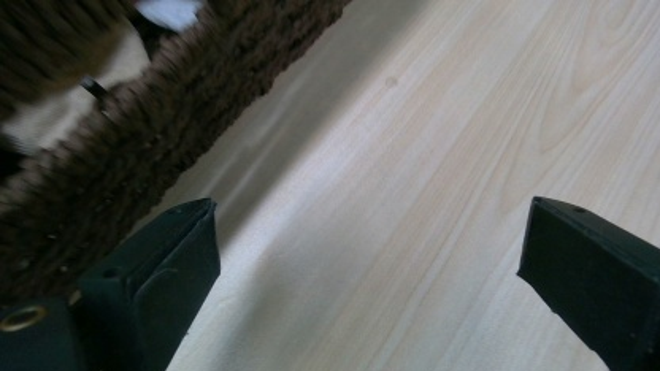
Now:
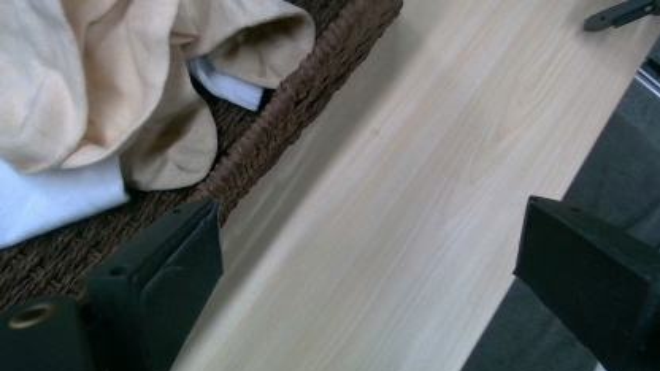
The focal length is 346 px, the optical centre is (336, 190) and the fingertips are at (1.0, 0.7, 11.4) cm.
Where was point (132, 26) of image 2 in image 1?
out of view
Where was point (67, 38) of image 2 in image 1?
out of view
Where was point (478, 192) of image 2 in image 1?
[556, 165]
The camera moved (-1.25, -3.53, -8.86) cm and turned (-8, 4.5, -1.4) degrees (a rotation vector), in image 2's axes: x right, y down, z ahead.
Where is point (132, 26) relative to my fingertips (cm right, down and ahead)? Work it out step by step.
In image 1: out of view, so can't triangulate
Depth: about 18.4 cm
Right of the camera: about -11.0 cm
Down from the camera: about -8.9 cm
Offset = (right, down, depth) - fingertips = (-11.0, -8.9, 18.4) - (1.0, 0.7, 11.4) = (-12.0, -9.6, 7.0) cm
Would closing now pinch that exact spot? no
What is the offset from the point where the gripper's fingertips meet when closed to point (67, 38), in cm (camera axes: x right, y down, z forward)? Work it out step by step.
In image 1: out of view, so can't triangulate
Depth: about 17.5 cm
Right of the camera: about -13.8 cm
Down from the camera: about -7.8 cm
Offset = (right, down, depth) - fingertips = (-13.8, -7.8, 17.5) - (1.0, 0.7, 11.4) = (-14.8, -8.5, 6.1) cm
Would closing now pinch that exact spot? no
